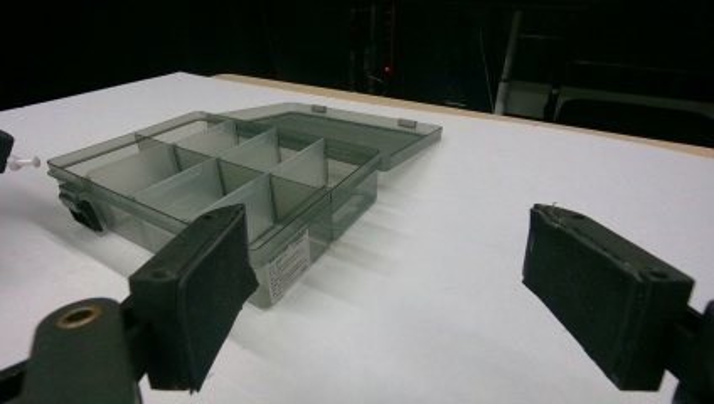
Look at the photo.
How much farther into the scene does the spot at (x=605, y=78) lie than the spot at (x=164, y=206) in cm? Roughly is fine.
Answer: 123
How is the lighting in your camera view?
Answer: The white tabletop is well lit, while the background is very dark.
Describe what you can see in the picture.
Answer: An open, translucent grey-green plastic box with divided compartments sits on a white tabletop, with two black gripper fingers in the foreground and a dark background behind.
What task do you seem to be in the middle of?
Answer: Handling a compartment organizer box
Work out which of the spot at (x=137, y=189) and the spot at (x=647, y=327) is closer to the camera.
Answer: spot at (x=647, y=327)
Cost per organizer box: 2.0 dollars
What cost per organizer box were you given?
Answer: The cost given is 2.0 dollars per organizer box.
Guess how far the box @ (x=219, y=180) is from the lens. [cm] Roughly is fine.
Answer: 26
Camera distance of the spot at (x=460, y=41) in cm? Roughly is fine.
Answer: 170
